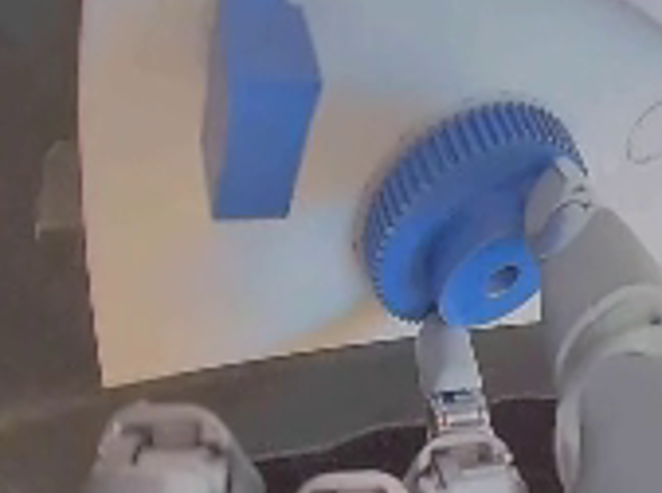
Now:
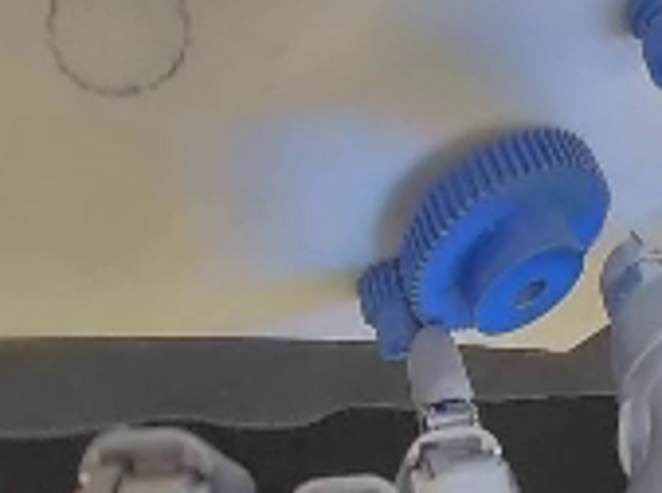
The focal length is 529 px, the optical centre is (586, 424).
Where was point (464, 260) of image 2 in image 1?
moved
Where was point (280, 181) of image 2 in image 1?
out of view
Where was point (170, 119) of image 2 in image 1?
[652, 172]
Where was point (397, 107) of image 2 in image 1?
out of view
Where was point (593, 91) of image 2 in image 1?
out of view
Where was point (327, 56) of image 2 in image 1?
out of view
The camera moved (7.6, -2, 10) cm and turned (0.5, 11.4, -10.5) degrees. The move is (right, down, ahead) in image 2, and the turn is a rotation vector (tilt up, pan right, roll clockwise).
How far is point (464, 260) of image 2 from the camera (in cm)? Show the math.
Match in image 1: it moved, so can't triangulate
Depth ≈ 13.2 cm
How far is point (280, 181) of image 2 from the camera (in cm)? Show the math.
Match in image 1: out of view, so can't triangulate
Depth ≈ 10.1 cm
